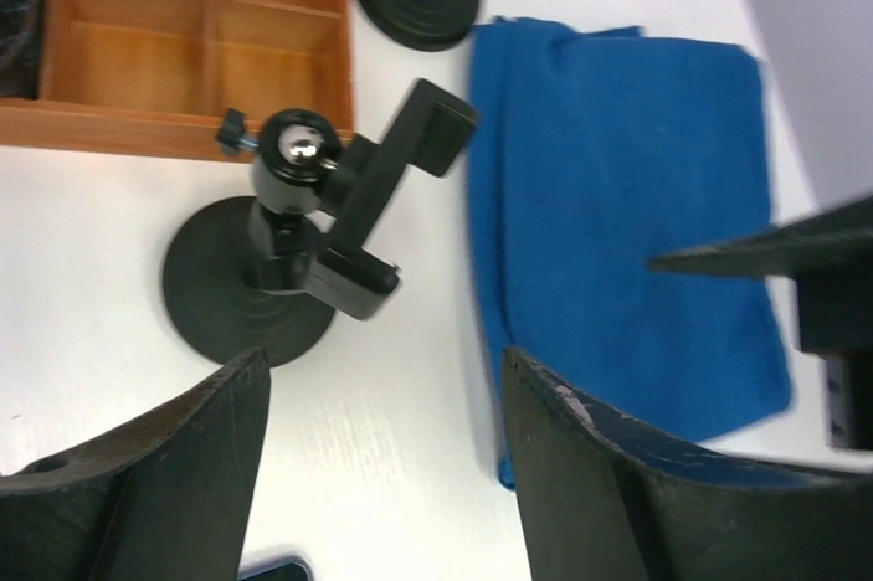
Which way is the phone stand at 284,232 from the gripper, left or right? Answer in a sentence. For the phone stand at 284,232, it's left.
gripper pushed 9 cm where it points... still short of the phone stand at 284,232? No.
